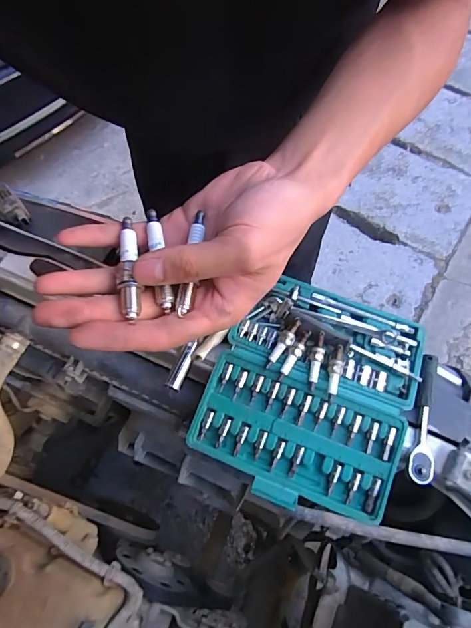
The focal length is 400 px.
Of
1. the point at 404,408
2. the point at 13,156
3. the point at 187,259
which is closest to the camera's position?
the point at 187,259

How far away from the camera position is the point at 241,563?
1.242 metres

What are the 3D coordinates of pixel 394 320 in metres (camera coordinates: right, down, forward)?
(0.210, 0.008, 0.525)

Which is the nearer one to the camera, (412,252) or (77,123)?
(412,252)

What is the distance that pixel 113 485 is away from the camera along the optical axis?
4.463 ft

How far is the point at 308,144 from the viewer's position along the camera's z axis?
0.282 meters

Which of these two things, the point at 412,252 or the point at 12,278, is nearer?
the point at 12,278

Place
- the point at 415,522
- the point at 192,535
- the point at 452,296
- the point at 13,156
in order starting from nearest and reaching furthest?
the point at 415,522 < the point at 192,535 < the point at 452,296 < the point at 13,156

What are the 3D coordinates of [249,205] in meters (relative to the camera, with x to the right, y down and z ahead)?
(0.008, -0.063, 0.229)

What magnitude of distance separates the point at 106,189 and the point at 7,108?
522mm

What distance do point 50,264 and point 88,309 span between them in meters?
0.387

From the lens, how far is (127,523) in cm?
78.7

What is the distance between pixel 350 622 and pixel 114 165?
2.087m

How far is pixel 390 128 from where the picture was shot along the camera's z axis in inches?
12.10

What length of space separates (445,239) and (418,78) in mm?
1618

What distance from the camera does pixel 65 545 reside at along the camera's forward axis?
503 mm

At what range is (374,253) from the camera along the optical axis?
1.717 meters

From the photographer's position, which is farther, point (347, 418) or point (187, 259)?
point (347, 418)

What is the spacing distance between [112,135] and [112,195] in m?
0.435

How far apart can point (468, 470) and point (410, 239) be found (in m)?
1.462

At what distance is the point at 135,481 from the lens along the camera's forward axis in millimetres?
1373

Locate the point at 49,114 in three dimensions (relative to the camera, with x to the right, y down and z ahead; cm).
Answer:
(-91.8, -98.7, 195.9)

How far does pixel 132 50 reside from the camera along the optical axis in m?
0.289
